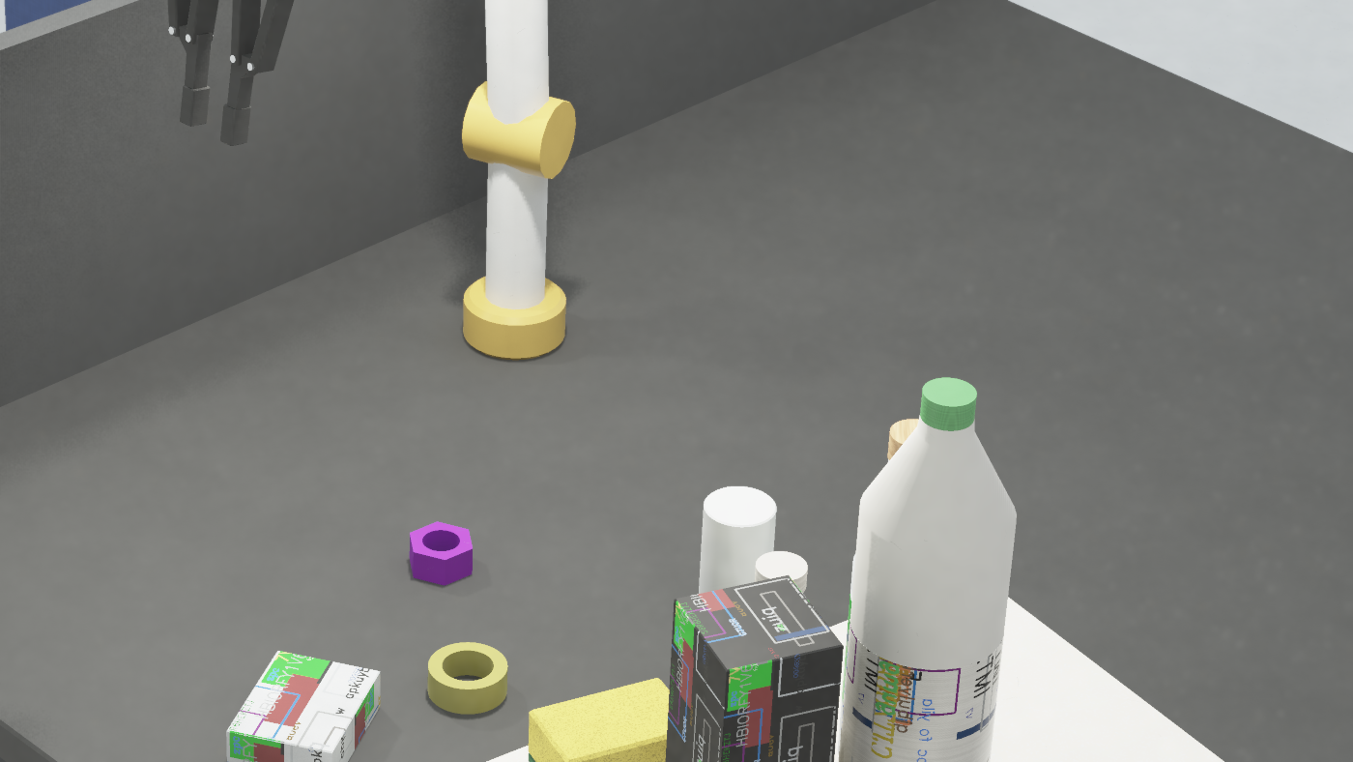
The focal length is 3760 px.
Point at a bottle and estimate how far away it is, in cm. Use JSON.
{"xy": [929, 595], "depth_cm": 208.0}
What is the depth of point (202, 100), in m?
2.200
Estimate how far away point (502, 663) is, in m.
2.324
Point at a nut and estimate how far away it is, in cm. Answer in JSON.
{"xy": [441, 553], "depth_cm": 242.0}
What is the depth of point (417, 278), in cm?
275.8
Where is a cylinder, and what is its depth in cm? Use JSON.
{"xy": [734, 536], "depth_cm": 237.2}
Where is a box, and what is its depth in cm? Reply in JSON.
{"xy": [304, 712], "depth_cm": 225.8}
